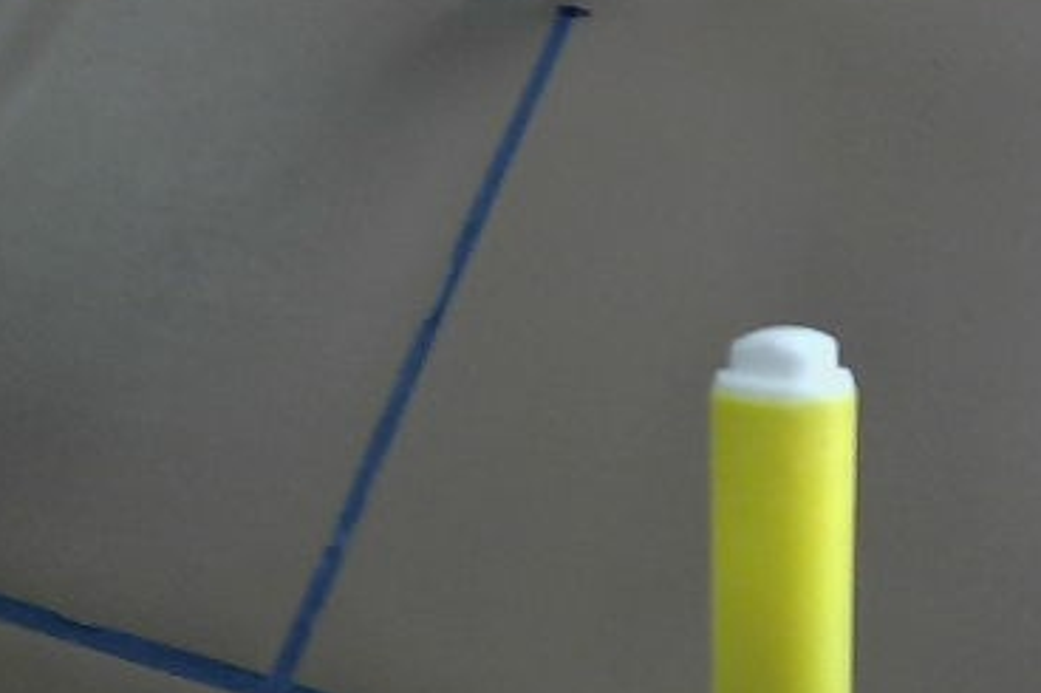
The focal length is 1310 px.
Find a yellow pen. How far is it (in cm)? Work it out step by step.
Pixel: (784, 397)
Opposite edges: (714, 650), (850, 650)
Apparent size = 850 - 714 = 136 px
Real size ≈ 1.4 cm
Distance = focal length × real size / apparent size = 1310 × 1.4 / 136 = 13.5 cm
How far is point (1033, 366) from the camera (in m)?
0.483
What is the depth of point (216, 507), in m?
0.542
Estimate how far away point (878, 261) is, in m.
0.525
